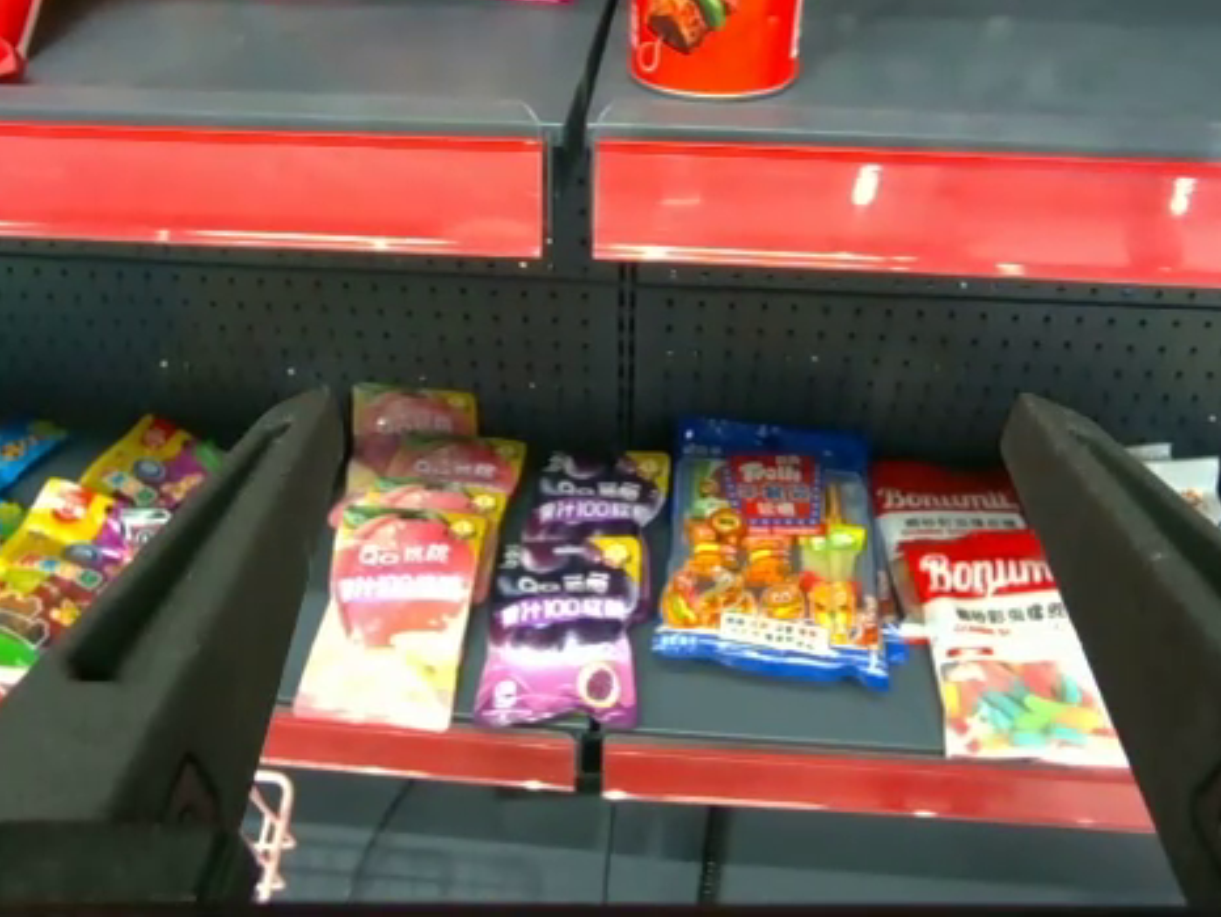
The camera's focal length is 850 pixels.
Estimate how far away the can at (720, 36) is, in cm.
30.9
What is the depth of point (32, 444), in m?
0.766
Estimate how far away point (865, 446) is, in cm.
72.6
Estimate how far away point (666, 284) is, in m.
0.667
